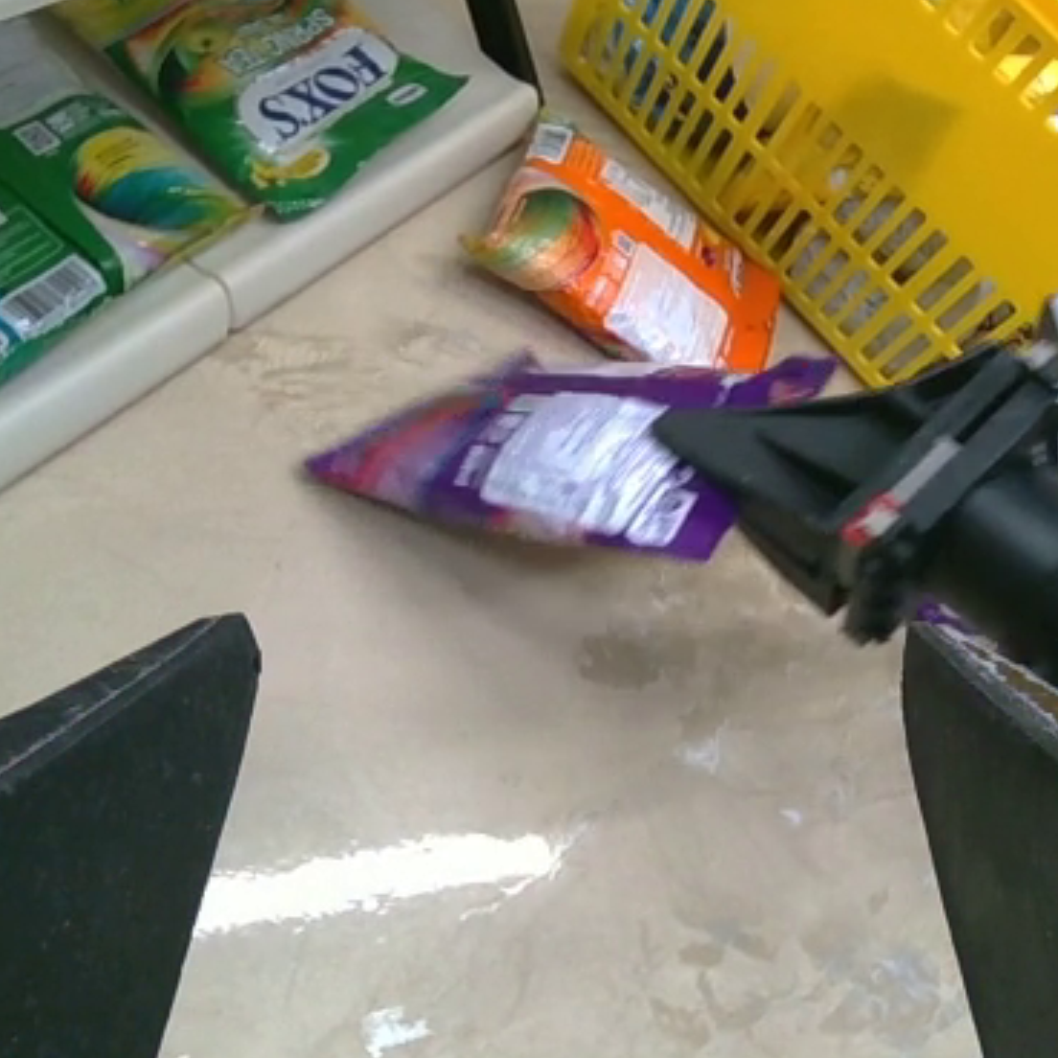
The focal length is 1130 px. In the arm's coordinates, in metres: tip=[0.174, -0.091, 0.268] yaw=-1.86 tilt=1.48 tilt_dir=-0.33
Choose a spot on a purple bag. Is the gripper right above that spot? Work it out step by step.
Purple bag: pixel (533, 452)
Spot straight below the gripper: (238, 1002)
Error right in the image ≈ 0.057 m
Error up in the image ≈ 0.173 m
Image right, in the arm's axes = (cos(yaw), sin(yaw)) = (cos(-1.86), sin(-1.86)) = (-0.285, -0.958)
Image up, in the arm's axes = (-sin(yaw), cos(yaw)) = (0.958, -0.285)
Move = error right * image right + error up * image up = 0.057 * (-0.285, -0.958) + 0.173 * (0.958, -0.285) = (0.149, -0.104) m
Target = tip + move = (0.174, -0.091) + (0.149, -0.104) = (0.323, -0.195) m
Length of the move = sqrt(0.149^2 + (-0.104)^2) = 0.182 m
Lined up (within 0.02 m)? 0.182 >= 0.02, so no
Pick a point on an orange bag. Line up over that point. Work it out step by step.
Orange bag: pixel (613, 254)
Spot straight below the gripper: (238, 1002)
Error right in the image ≈ 0.104 m
Error up in the image ≈ 0.331 m
Image right, in the arm's axes = (cos(yaw), sin(yaw)) = (cos(-1.86), sin(-1.86)) = (-0.285, -0.958)
Image up, in the arm's axes = (-sin(yaw), cos(yaw)) = (0.958, -0.285)
Move = error right * image right + error up * image up = 0.104 * (-0.285, -0.958) + 0.331 * (0.958, -0.285) = (0.287, -0.194) m
Target = tip + move = (0.174, -0.091) + (0.287, -0.194) = (0.461, -0.285) m
Length of the move = sqrt(0.287^2 + (-0.194)^2) = 0.346 m
Lined up before the move (within 0.02 m)? 0.346 >= 0.02, so no
